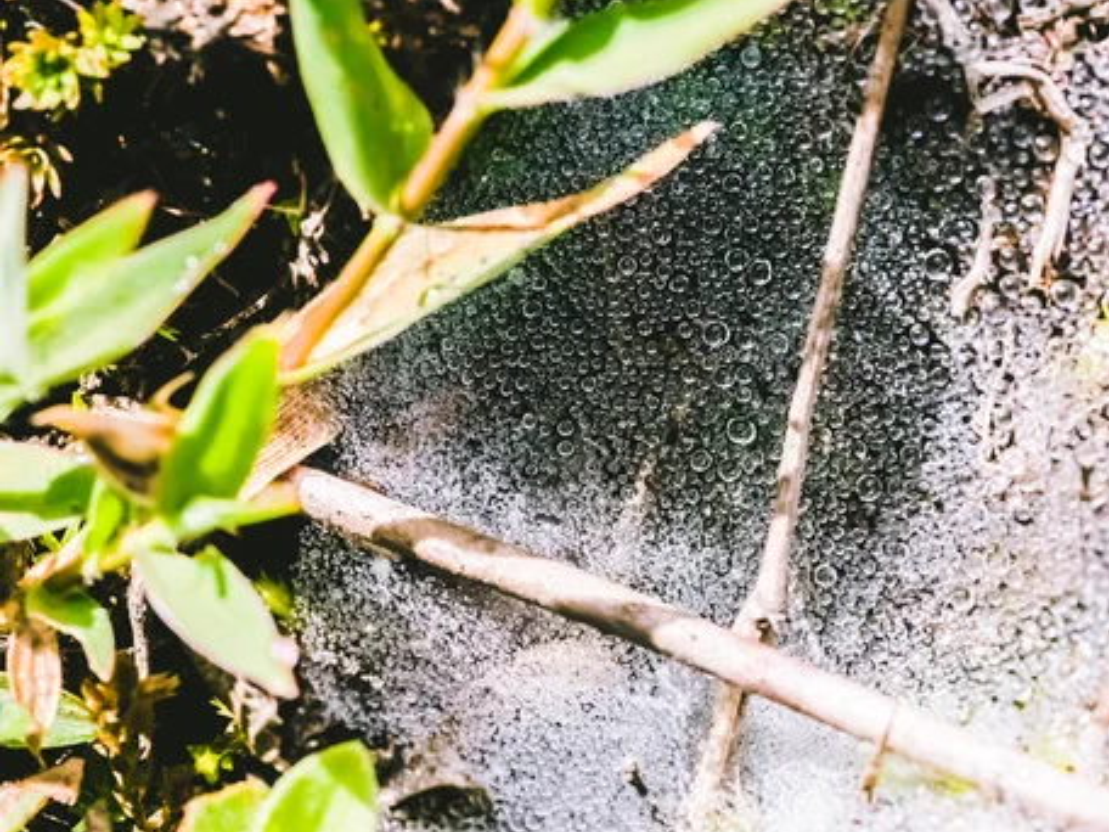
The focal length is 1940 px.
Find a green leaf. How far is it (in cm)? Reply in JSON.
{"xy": [475, 256], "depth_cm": 19.5}
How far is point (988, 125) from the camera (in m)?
0.219
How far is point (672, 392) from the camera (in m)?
0.227
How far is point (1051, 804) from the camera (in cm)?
19.9
